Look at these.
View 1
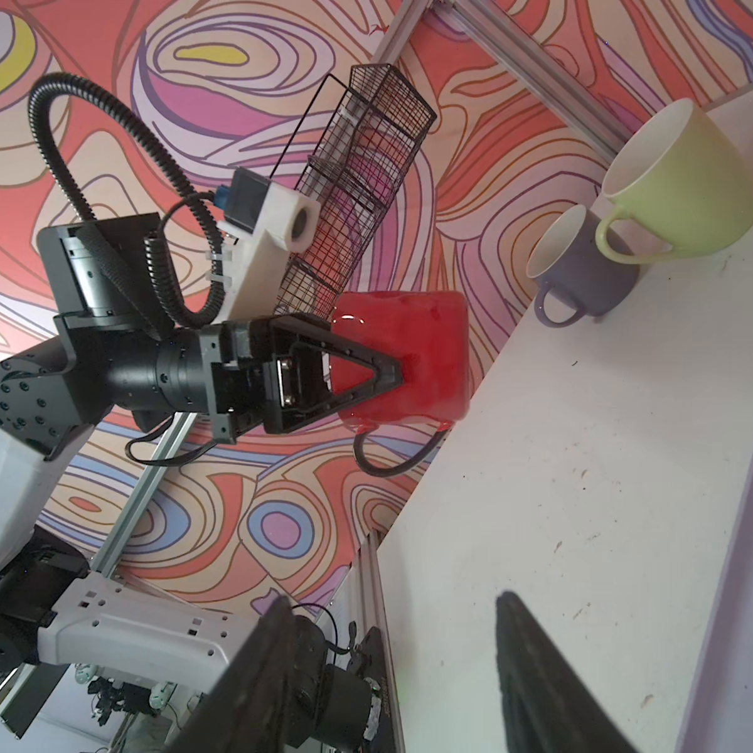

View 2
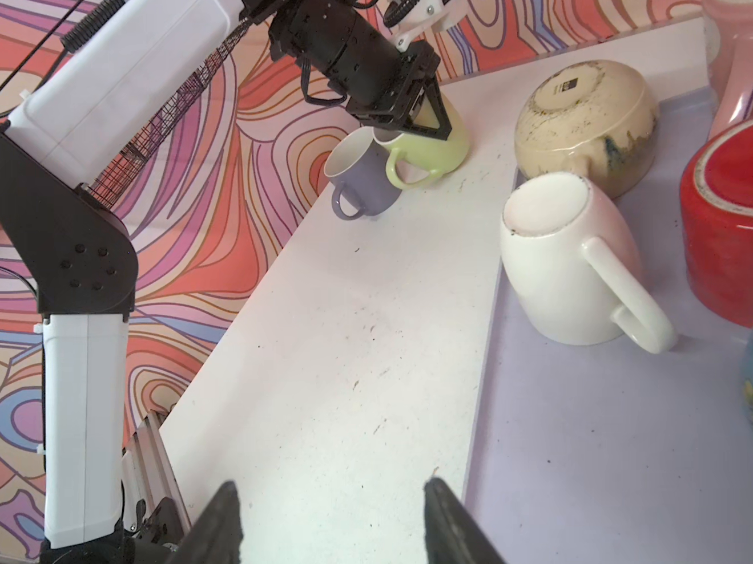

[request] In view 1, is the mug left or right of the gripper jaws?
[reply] right
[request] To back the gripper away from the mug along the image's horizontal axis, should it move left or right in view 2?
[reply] left
